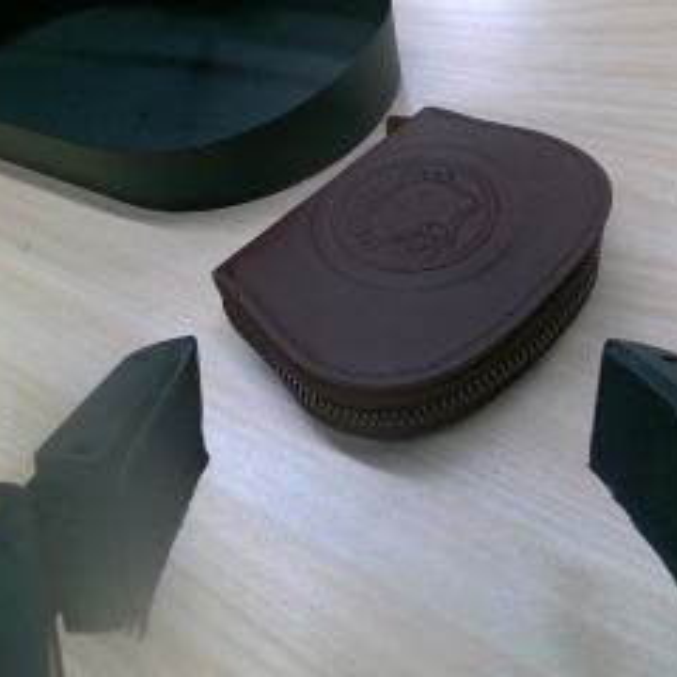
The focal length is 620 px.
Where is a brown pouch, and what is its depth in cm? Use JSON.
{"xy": [407, 289], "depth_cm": 16.0}
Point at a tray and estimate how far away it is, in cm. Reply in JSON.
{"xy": [179, 105], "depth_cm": 29.2}
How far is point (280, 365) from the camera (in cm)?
16.5
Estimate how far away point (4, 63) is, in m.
0.37
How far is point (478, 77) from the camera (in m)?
0.26
